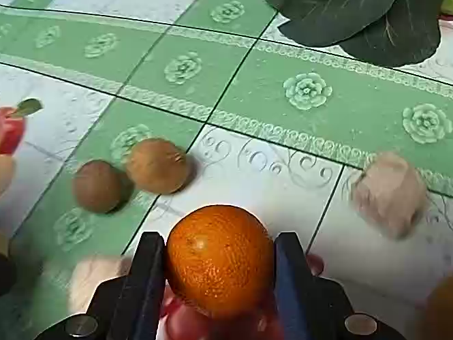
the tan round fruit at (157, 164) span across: 2.6 cm.
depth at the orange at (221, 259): 10.7 cm.
